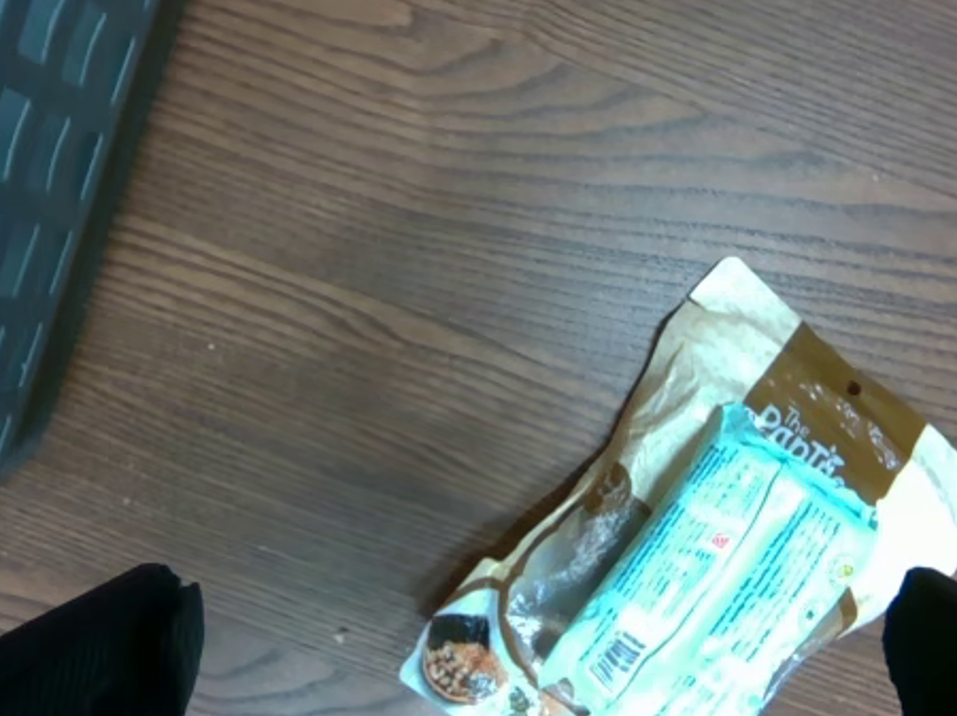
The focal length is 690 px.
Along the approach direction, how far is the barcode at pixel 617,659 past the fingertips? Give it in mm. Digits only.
111
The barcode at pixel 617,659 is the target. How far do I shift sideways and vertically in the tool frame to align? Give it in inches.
1.5 right / 5.5 down
